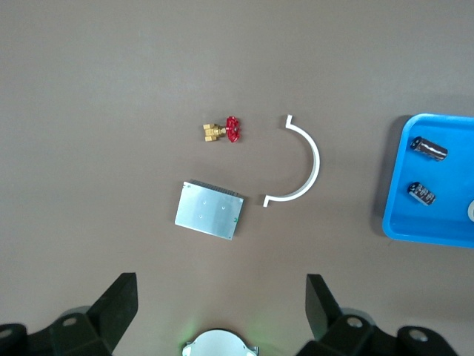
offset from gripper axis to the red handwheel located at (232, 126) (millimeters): 3 to the left, 134 up
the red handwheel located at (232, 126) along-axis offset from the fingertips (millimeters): 415
